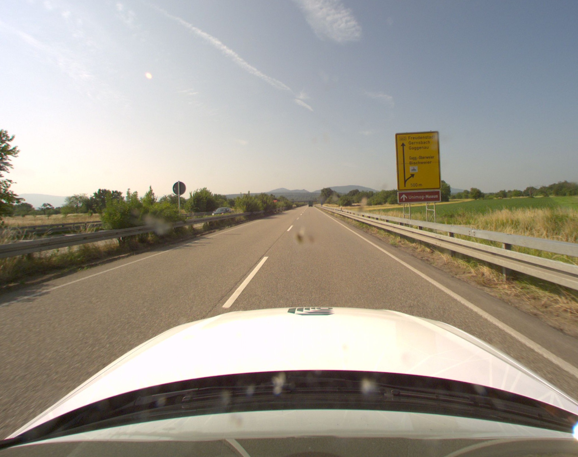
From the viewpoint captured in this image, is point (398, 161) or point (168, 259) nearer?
point (168, 259)

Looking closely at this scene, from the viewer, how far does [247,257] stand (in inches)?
324

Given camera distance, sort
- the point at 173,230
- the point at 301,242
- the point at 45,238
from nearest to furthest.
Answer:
the point at 45,238
the point at 301,242
the point at 173,230

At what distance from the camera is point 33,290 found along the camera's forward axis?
5.62 m

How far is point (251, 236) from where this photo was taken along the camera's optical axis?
541 inches

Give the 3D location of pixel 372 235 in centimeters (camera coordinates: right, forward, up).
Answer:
(442, 1420, -33)

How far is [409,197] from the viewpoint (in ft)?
48.4

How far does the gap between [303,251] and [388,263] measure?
2979 mm

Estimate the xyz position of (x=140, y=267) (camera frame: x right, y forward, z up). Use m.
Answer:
(-3.76, 7.44, -0.94)

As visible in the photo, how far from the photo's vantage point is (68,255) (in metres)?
8.35

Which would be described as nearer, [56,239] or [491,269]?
[491,269]

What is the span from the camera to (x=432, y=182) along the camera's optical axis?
572 inches

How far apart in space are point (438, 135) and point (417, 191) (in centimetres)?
323

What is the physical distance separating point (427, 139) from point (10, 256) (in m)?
16.8

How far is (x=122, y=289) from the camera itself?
5.50m

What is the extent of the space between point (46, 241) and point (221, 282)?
5215 mm

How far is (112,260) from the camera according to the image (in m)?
9.00

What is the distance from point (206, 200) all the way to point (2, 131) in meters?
31.4

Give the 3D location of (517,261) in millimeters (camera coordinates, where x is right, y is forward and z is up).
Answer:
(3770, 4357, -537)

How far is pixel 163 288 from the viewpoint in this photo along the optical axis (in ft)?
17.9

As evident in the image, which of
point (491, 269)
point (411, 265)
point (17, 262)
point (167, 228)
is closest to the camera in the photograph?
point (491, 269)

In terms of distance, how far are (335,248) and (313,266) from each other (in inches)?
110

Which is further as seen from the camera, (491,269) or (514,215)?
(514,215)
